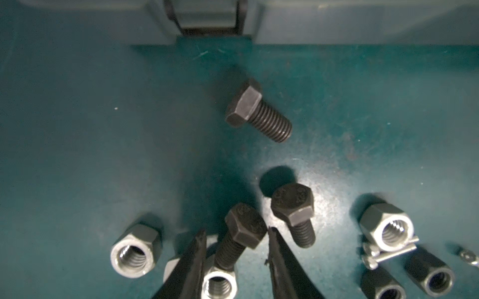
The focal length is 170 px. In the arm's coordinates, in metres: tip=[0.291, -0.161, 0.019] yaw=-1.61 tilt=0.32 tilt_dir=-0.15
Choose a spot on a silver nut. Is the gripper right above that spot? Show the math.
Silver nut: pixel (220, 282)
Spot straight below the gripper: (235, 241)
Error right in the image ~ -0.009 m
Error up in the image ~ -0.032 m
Image right, in the arm's axes = (cos(yaw), sin(yaw)) = (cos(-1.61), sin(-1.61)) = (-0.039, -0.999)
Image up, in the arm's axes = (-sin(yaw), cos(yaw)) = (0.999, -0.039)
Move = error right * image right + error up * image up = -0.009 * (-0.039, -0.999) + (-0.032) * (0.999, -0.039) = (-0.032, 0.010) m
Goal = tip + move = (0.291, -0.161) + (-0.032, 0.010) = (0.259, -0.151) m
Distance to move = sqrt((-0.032)**2 + 0.010**2) = 0.034 m
Lined up (within 0.02 m)? 0.034 >= 0.02, so no
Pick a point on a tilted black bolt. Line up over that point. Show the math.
Tilted black bolt: pixel (244, 227)
Spot straight below the gripper: (235, 241)
Error right in the image ~ 0.005 m
Error up in the image ~ 0.011 m
Image right, in the arm's axes = (cos(yaw), sin(yaw)) = (cos(-1.61), sin(-1.61)) = (-0.039, -0.999)
Image up, in the arm's axes = (-sin(yaw), cos(yaw)) = (0.999, -0.039)
Move = error right * image right + error up * image up = 0.005 * (-0.039, -0.999) + 0.011 * (0.999, -0.039) = (0.011, -0.005) m
Goal = tip + move = (0.291, -0.161) + (0.011, -0.005) = (0.302, -0.166) m
Distance to move = sqrt(0.011**2 + (-0.005)**2) = 0.012 m
Lined up to begin with (within 0.02 m)? 0.012 < 0.02, so yes
